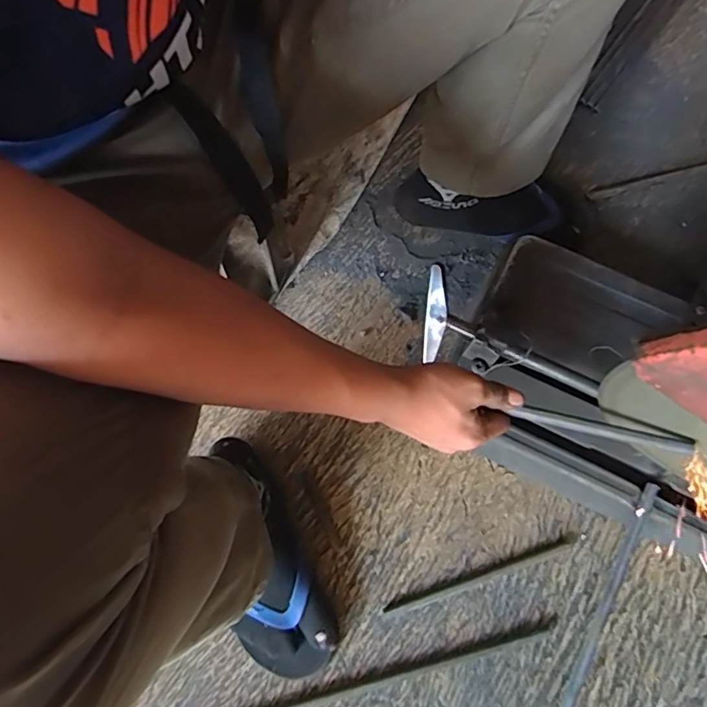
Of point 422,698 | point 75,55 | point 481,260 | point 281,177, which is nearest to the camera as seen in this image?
point 75,55

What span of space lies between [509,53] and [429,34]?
75 millimetres

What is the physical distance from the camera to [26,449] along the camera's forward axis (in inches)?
7.94

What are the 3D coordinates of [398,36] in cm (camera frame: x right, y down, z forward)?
(3.2, -22.8, 37.3)

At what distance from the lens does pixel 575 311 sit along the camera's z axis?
0.609 m

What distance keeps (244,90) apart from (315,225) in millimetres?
330

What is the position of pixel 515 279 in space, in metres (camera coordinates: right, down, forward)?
(0.191, -0.088, 0.616)

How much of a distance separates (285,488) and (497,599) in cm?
26.9

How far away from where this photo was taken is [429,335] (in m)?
0.573

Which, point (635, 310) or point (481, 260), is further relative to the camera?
point (481, 260)

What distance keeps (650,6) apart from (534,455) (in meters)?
0.727

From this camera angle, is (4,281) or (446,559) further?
(446,559)

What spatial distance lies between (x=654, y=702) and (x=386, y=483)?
1.169 ft

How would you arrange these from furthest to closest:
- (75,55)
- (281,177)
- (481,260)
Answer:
(481,260), (281,177), (75,55)

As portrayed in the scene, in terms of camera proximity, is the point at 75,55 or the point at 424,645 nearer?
the point at 75,55

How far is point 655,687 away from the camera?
564mm

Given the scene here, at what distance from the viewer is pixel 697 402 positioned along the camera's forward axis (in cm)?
31.0

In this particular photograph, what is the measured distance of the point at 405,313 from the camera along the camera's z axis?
674mm

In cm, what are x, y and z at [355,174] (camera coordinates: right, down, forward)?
(0.3, -25.1, 72.7)

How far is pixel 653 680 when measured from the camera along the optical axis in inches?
22.30

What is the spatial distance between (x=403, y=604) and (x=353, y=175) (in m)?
0.551

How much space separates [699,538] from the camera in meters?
0.540

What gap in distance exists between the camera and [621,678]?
1.858 feet
